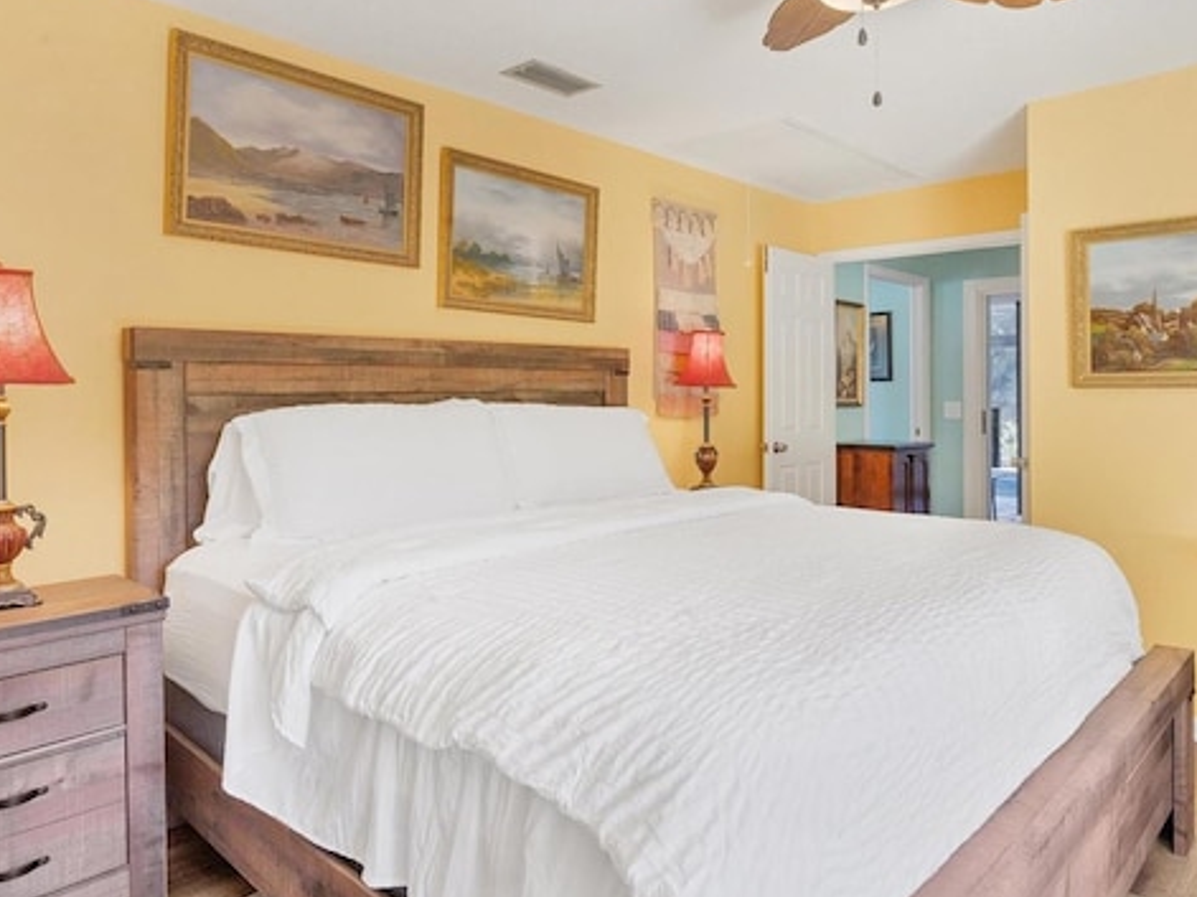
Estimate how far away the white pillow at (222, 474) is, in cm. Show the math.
Edge pixels: (234, 419), (207, 543)
Physical size: about 38.2 cm
Apparent size = sqrt((234 - 207)^2 + (543 - 419)^2) = 127 px
Focal length: about 850 px
Depth = focal length * physical size / apparent size = 850 * 38.2 / 127 = 255.7 cm
